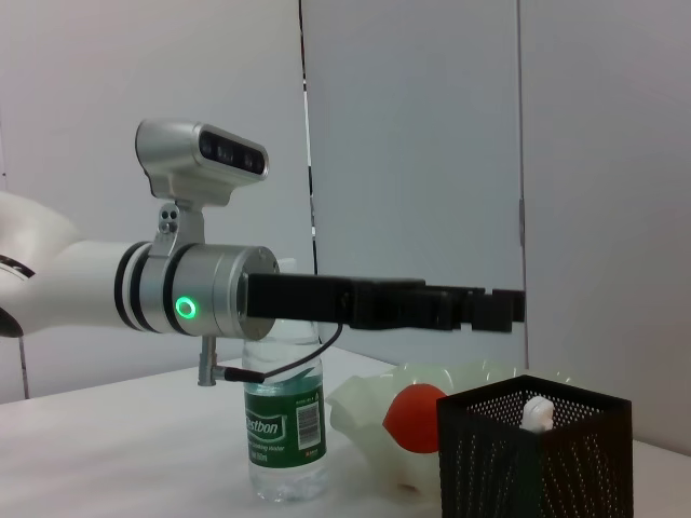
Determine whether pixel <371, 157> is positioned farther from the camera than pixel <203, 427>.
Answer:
yes
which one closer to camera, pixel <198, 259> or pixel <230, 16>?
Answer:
pixel <198, 259>
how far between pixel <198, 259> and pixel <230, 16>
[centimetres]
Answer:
63.9
